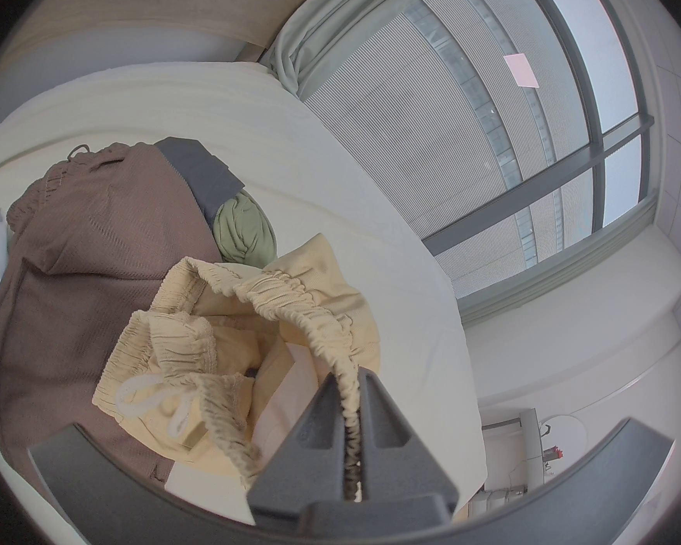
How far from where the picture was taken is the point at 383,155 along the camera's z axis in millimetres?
1069

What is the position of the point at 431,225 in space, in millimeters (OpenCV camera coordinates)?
(676, -350, 1390)

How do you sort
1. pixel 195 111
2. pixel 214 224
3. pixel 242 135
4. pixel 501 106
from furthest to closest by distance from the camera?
pixel 501 106, pixel 242 135, pixel 195 111, pixel 214 224

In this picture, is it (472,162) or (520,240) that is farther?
(520,240)

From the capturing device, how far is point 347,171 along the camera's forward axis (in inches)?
30.36

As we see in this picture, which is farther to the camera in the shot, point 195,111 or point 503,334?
point 503,334

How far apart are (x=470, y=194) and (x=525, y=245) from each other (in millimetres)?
712

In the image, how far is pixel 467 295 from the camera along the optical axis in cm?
168.7

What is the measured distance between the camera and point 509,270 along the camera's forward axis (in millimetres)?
1468

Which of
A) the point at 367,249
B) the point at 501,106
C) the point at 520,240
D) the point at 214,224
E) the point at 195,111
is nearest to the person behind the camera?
the point at 214,224

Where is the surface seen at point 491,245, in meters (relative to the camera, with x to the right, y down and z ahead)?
(1.179, -0.205, 1.326)

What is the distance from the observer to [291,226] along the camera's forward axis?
0.383m

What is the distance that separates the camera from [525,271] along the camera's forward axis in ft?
4.460

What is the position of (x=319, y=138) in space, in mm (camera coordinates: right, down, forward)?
(-88, -536, 713)

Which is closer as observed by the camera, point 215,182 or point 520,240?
point 215,182

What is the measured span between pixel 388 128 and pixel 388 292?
94.1 cm

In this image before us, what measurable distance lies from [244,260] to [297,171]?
0.332m

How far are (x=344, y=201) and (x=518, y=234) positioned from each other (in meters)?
1.496

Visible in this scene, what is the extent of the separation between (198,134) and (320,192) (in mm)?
327

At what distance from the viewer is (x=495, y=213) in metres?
1.144

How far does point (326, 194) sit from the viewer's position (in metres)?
0.546

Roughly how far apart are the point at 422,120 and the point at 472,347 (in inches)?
80.60

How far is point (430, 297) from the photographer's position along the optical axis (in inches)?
35.56
